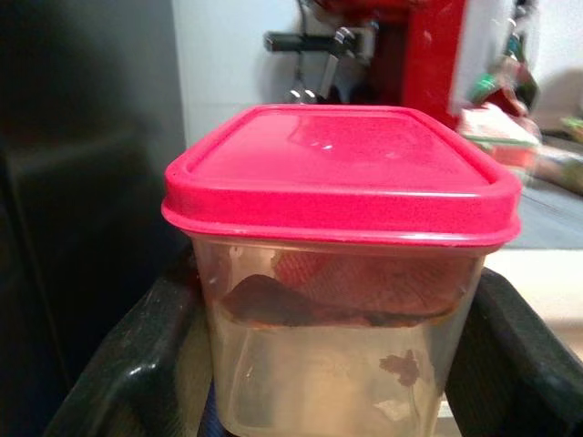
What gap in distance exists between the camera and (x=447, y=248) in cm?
5.8

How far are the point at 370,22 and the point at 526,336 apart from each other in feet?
1.773

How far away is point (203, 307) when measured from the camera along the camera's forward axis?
74 millimetres

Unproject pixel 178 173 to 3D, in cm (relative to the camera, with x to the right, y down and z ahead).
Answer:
(-2.0, -0.8, 6.3)

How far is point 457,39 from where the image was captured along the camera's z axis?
48.1cm

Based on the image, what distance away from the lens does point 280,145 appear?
0.090 m

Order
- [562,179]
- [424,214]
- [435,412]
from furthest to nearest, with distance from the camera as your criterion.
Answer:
1. [562,179]
2. [435,412]
3. [424,214]

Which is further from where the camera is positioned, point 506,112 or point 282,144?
point 506,112

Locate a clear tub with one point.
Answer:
[337,365]

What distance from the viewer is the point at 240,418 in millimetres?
87

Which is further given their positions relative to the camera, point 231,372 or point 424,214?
point 231,372

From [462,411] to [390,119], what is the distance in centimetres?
8.1

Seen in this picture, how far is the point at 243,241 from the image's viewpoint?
0.199ft

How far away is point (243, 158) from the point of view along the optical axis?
77 mm

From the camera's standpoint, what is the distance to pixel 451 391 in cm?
7.6

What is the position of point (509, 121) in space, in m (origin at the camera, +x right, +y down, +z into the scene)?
(0.196, -0.089, 0.334)

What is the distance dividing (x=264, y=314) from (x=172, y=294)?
18mm

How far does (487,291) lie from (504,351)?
13 millimetres
